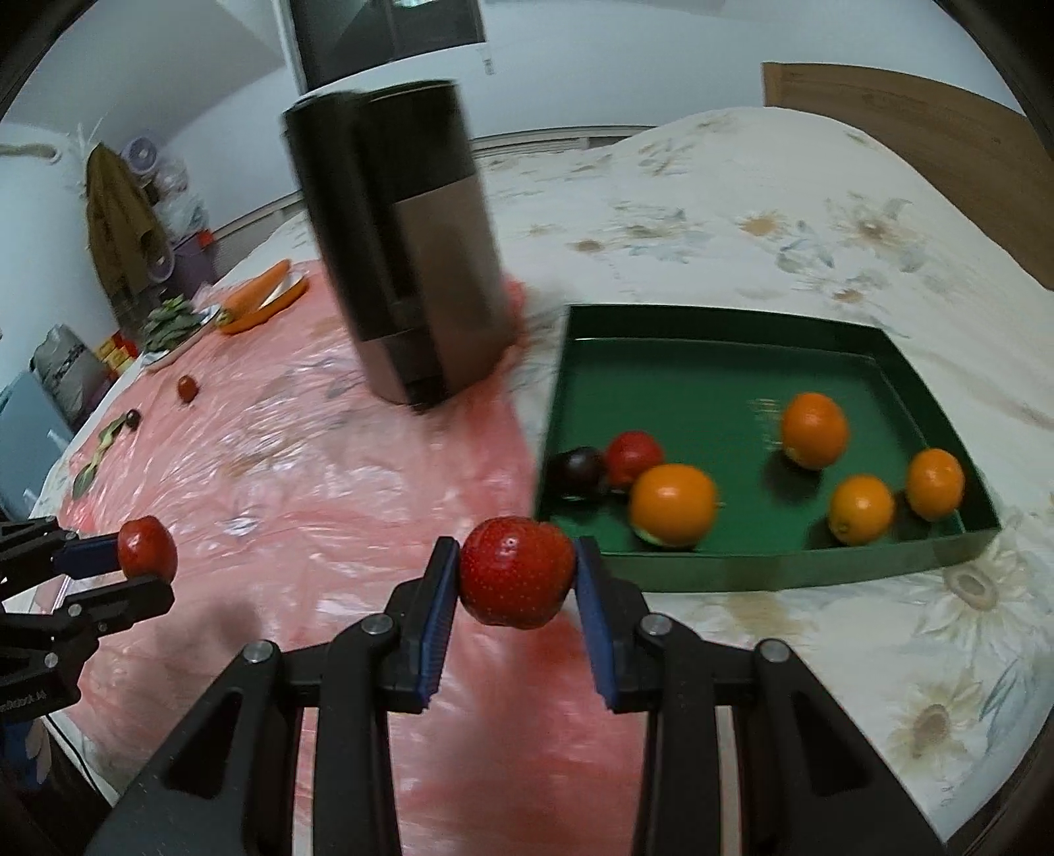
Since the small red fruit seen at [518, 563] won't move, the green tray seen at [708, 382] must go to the left in the image to meet it.
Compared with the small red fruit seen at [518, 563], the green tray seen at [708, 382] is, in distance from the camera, farther.
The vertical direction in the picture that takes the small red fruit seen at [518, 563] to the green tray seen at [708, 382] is up.
